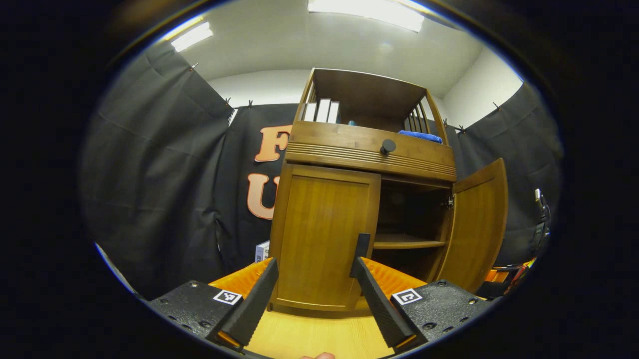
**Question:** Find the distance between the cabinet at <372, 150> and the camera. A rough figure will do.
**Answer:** 0.44 m or so.

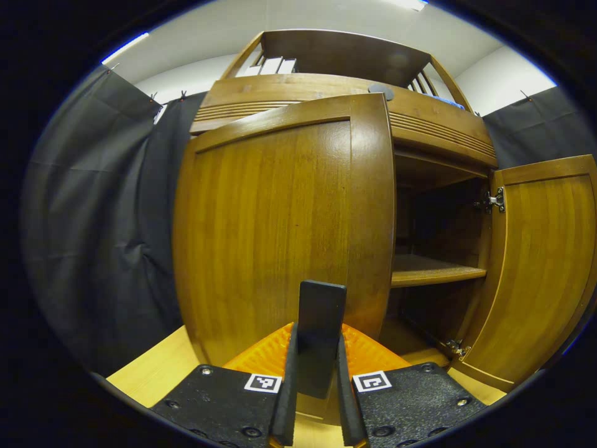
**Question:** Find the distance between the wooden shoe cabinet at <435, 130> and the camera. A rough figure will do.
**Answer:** 0.24 m or so.

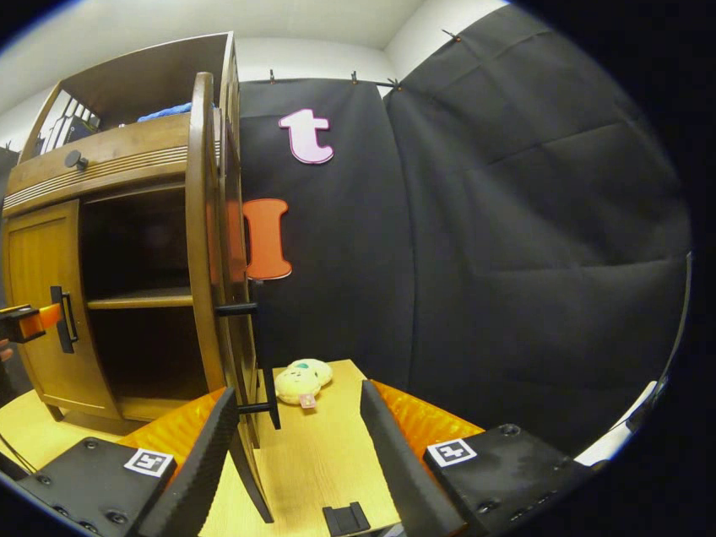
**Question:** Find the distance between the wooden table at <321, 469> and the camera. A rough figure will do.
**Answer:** 0.38 m or so.

